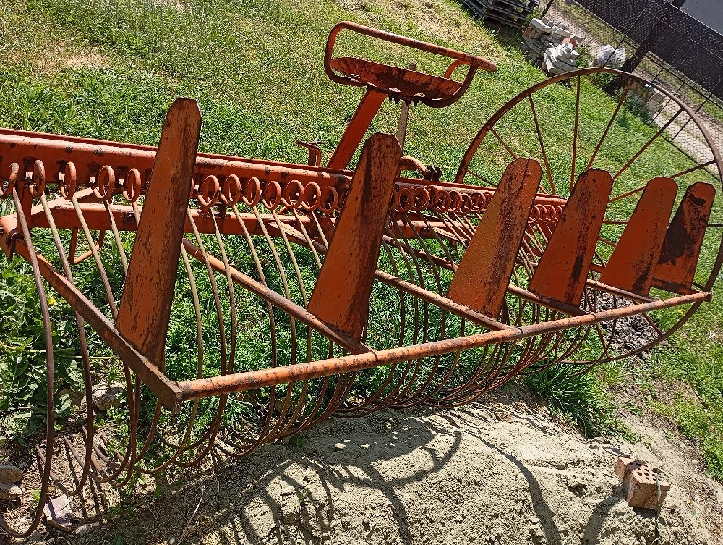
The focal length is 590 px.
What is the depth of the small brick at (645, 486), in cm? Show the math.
Opposite edges: (620, 482), (669, 483)
True size ≈ 17.1 cm
Size in the image = √((669 - 620)² + (483 - 482)²) = 49 px
Depth = focal length × true size / size in the image = 590 × 17.1 / 49 = 205.9 cm
